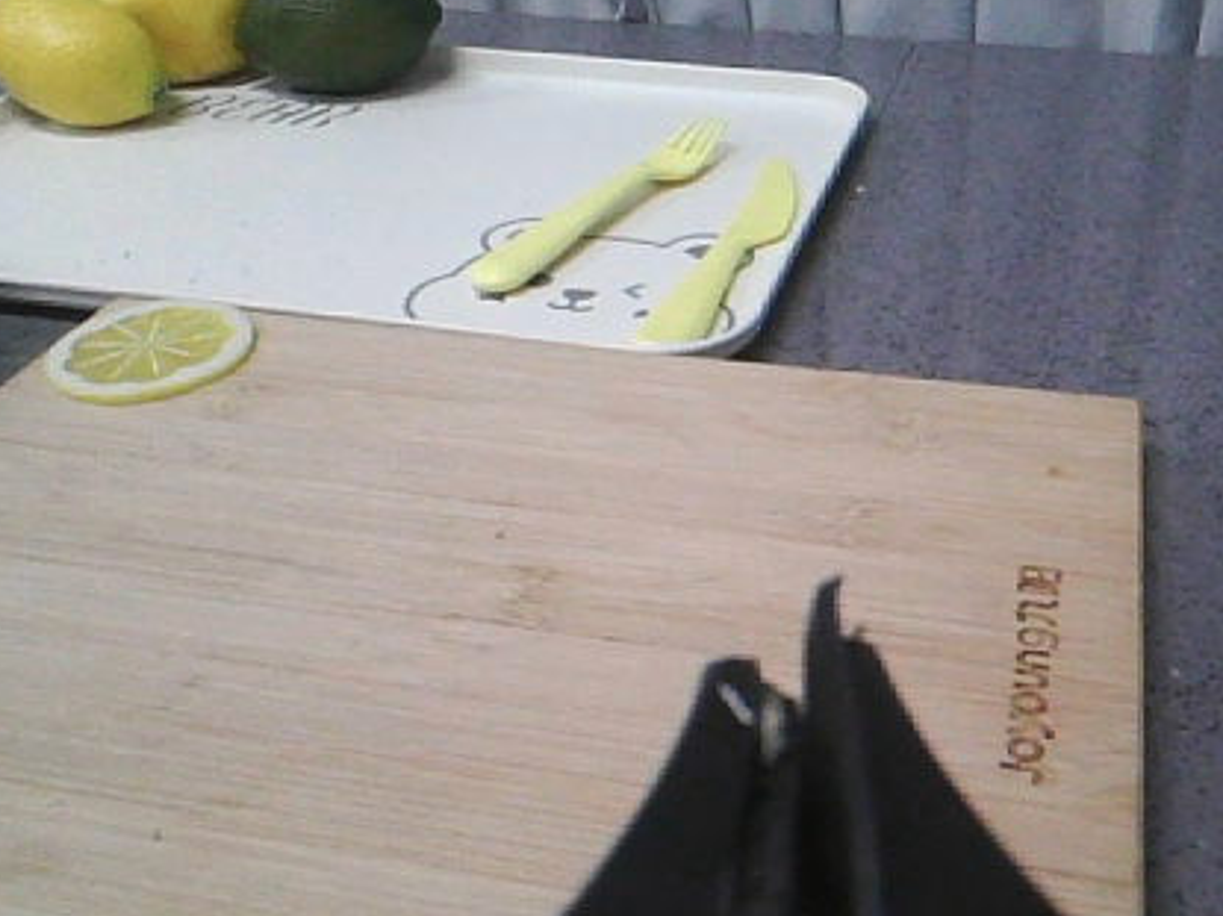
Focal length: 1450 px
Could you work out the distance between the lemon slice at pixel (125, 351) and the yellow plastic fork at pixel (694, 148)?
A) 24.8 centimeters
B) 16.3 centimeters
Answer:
A
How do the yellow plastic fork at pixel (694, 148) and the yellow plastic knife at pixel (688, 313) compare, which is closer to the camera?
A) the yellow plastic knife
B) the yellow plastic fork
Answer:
A
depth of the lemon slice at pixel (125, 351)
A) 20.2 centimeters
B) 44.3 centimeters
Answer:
B
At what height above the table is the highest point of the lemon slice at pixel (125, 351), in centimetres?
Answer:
1.9 centimeters
